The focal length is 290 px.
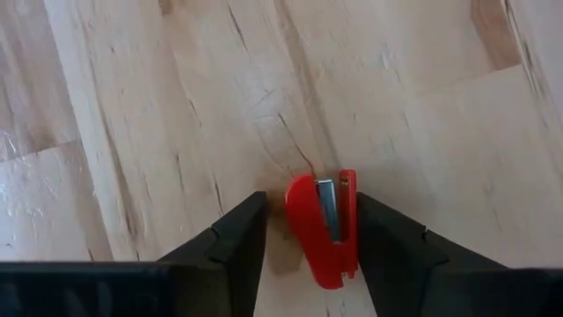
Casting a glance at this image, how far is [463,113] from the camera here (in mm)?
110

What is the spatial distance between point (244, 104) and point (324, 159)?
3.7 cm

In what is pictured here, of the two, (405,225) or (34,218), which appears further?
(34,218)

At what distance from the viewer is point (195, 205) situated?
0.349ft

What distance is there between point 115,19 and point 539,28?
16.5 centimetres

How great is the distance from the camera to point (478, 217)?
109 millimetres

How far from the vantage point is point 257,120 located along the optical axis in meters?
0.11

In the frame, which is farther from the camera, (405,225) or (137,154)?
(137,154)

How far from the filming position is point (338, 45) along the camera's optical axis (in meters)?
0.11

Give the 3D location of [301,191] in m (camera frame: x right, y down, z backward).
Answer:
(0.006, 0.010, -0.096)

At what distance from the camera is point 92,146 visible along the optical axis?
10.6 centimetres

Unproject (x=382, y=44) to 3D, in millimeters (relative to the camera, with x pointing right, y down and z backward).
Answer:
(38, -45, -110)

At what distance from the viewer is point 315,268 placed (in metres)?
0.10

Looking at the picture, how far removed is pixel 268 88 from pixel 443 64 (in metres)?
0.07

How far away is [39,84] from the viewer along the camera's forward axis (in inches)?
4.17

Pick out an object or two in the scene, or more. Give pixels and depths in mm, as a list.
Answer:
- small red stapler (323, 228): 96 mm

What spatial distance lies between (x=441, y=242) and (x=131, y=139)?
0.348 ft

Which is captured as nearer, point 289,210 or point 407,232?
point 407,232
